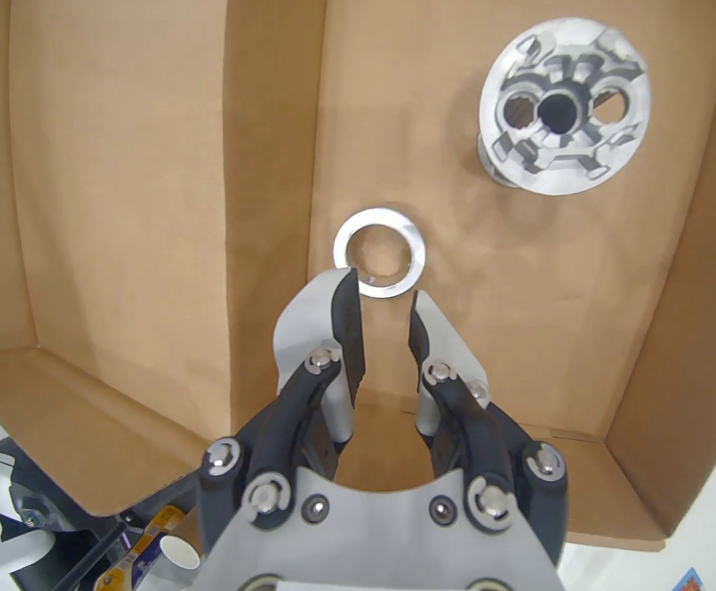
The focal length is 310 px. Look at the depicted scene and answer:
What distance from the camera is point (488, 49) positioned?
14.5cm

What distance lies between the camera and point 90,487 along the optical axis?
0.131 meters

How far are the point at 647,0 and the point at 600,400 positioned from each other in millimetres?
209

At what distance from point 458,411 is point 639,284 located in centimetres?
14.9

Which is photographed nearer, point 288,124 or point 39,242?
point 288,124

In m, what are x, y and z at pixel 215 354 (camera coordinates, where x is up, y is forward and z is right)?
(-0.029, 0.149, -0.070)

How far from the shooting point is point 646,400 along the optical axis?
15.8cm

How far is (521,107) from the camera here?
12.5 cm

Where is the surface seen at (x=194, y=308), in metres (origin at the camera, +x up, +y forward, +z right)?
(-0.006, 0.147, -0.079)

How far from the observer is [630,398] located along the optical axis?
16.8 centimetres

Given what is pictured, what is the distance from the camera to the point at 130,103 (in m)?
0.134

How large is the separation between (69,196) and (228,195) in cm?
11.8

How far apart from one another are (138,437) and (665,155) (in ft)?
1.006

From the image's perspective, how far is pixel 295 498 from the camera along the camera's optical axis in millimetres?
61

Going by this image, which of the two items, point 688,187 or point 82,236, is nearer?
point 688,187

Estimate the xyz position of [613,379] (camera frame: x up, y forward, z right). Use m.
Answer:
(-0.049, 0.168, 0.148)

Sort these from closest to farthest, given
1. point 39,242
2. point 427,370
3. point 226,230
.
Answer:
point 427,370
point 226,230
point 39,242

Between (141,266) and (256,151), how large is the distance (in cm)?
8.4

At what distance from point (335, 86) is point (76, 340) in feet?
0.751

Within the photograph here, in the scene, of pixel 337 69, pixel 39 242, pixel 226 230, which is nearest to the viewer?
pixel 226 230

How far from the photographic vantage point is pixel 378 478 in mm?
158

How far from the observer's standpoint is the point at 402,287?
178 mm

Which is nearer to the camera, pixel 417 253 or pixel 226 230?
pixel 226 230
